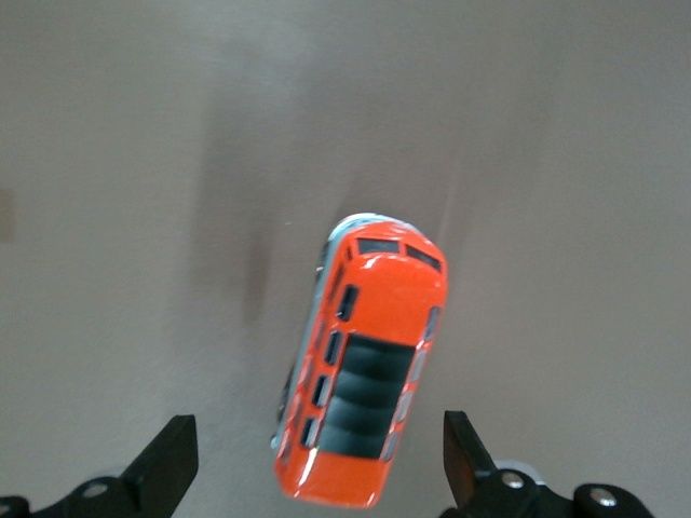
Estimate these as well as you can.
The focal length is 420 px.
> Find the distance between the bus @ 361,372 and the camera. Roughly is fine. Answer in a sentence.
The depth is 0.16m.
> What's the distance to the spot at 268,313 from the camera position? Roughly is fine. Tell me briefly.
0.20m or so.
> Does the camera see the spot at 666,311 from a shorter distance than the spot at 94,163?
No.
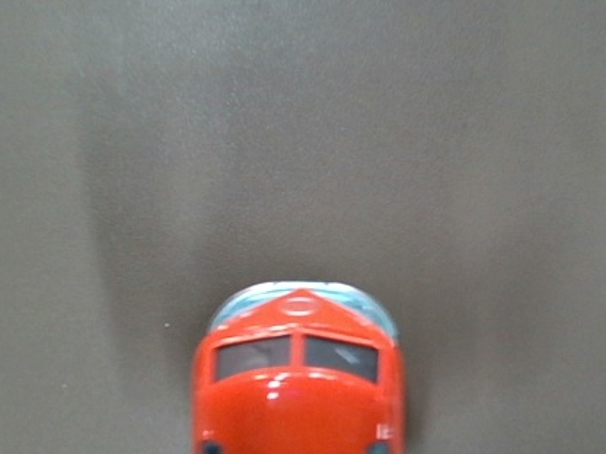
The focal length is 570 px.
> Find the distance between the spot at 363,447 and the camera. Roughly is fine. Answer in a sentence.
The depth is 0.11m.
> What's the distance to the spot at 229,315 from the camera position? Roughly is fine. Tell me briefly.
0.14m or so.
